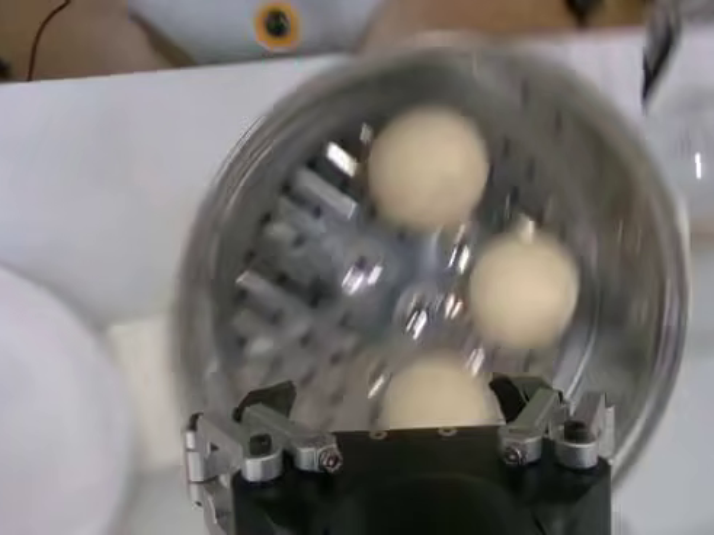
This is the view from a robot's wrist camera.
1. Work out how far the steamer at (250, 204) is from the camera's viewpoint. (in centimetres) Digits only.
29.2
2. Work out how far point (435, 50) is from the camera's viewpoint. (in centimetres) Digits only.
24.2
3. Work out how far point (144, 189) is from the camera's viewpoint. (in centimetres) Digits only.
42.0
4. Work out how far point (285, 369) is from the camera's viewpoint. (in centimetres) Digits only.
31.5
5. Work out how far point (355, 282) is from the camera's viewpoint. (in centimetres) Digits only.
31.9
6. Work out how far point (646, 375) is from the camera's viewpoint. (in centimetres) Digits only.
30.8
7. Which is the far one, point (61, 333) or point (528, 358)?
point (61, 333)
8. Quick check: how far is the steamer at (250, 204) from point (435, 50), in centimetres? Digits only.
13.6
